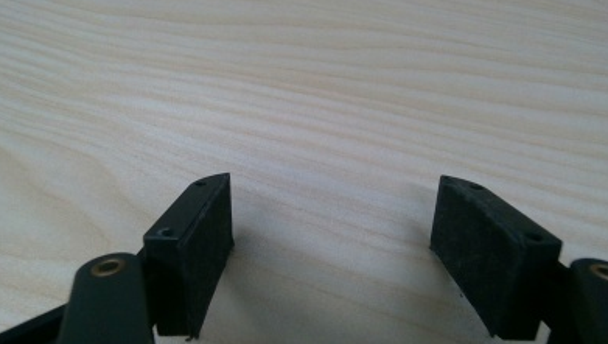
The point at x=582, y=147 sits thirteen centimetres from the camera.
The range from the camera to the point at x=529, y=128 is thirteen centimetres.
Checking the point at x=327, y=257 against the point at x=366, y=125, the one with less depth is the point at x=327, y=257.
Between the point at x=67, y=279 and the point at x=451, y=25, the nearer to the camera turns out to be the point at x=67, y=279.
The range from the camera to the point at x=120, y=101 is thirteen centimetres.
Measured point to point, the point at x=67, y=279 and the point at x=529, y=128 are seventeen centimetres apart.
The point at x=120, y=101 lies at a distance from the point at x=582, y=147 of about eighteen centimetres.
